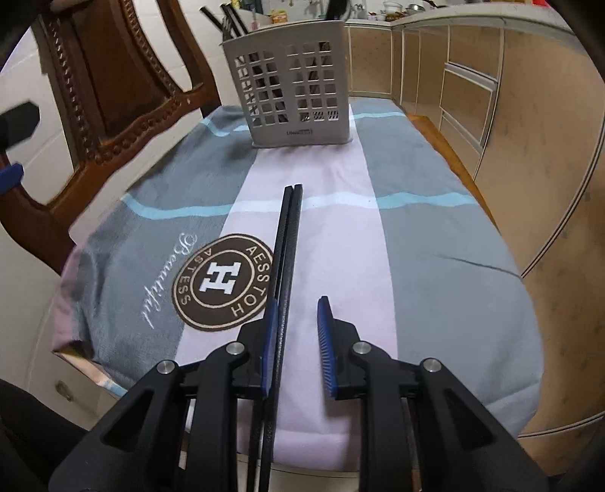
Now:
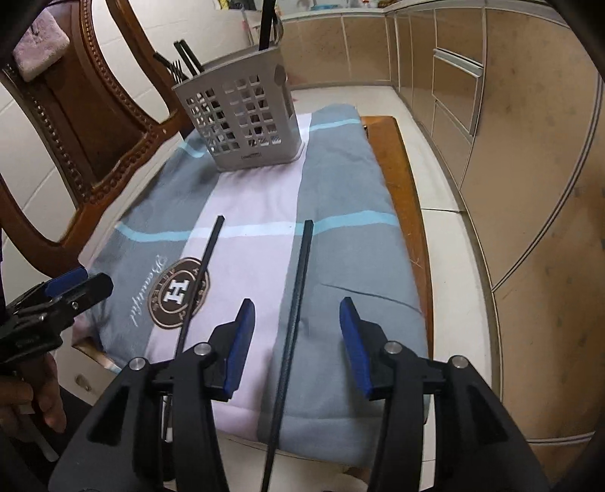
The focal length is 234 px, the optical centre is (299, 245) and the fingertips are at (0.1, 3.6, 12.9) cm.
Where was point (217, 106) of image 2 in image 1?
[273, 70]
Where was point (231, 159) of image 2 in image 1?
[273, 134]
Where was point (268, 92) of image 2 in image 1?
[336, 63]
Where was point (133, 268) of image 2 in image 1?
[144, 250]
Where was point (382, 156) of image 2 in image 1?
[434, 147]
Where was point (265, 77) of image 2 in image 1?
[335, 47]
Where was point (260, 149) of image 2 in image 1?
[312, 125]
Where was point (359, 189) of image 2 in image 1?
[431, 172]
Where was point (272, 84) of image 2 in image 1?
[342, 56]
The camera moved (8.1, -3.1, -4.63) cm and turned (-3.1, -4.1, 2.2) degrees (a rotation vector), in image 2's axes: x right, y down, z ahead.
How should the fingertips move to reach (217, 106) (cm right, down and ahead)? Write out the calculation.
Same point in image 1: (273, 70)
Lens distortion: too large to triangulate
Estimated depth ≈ 24.7 cm
Right of the camera ≈ -10.5 cm
Down from the camera ≈ -17.8 cm
From the fingertips = (right, down, depth) - fingertips = (-10.5, -17.8, 24.7) - (0.1, 3.6, 12.9) = (-10.6, -21.4, 11.8) cm
Would closing now pinch that exact spot? no
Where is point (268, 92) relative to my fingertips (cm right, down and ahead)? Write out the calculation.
Same point in image 1: (336, 63)
Lens distortion: too large to triangulate
Estimated depth ≈ 22.4 cm
Right of the camera ≈ -3.6 cm
Down from the camera ≈ -17.6 cm
From the fingertips = (right, down, depth) - fingertips = (-3.6, -17.6, 22.4) - (0.1, 3.6, 12.9) = (-3.7, -21.2, 9.5) cm
Would closing now pinch that exact spot? no
